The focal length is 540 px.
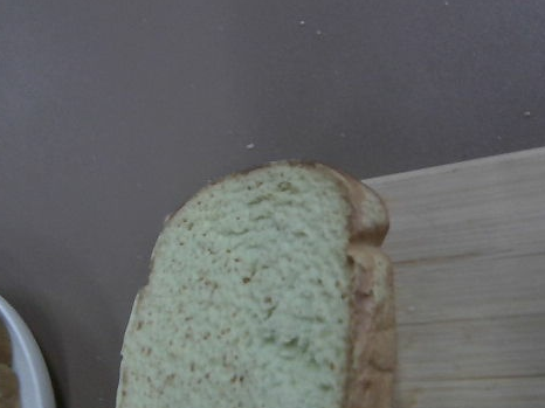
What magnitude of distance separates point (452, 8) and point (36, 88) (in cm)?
25.7

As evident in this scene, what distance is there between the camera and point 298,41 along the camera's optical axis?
0.286 metres

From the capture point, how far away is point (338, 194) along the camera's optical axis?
0.160 metres

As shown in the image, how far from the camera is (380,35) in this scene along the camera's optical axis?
0.269 metres

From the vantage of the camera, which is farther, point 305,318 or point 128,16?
point 128,16

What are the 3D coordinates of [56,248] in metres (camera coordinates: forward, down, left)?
(0.326, 0.027, 0.129)

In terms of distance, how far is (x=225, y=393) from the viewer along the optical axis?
16.2cm

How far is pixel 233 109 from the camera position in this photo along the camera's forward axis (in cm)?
29.5

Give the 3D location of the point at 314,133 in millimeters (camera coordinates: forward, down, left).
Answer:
(273, -35, -21)

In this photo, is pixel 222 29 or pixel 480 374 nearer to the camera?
pixel 480 374

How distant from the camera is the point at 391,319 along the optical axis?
15.2cm

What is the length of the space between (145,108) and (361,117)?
130mm

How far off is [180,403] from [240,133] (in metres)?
0.158

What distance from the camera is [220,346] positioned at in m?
0.167

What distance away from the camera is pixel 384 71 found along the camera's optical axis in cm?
26.5

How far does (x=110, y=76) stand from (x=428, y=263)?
0.221 meters

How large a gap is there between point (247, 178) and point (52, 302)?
0.199 m

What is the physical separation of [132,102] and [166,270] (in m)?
0.167

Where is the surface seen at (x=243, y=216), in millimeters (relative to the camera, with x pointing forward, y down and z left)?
(174, 4, 9)

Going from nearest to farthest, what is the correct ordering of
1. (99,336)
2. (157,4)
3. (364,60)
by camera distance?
(364,60), (99,336), (157,4)

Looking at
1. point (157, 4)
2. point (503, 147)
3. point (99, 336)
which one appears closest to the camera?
point (503, 147)

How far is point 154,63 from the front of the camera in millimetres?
321

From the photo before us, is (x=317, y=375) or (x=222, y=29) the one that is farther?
(x=222, y=29)
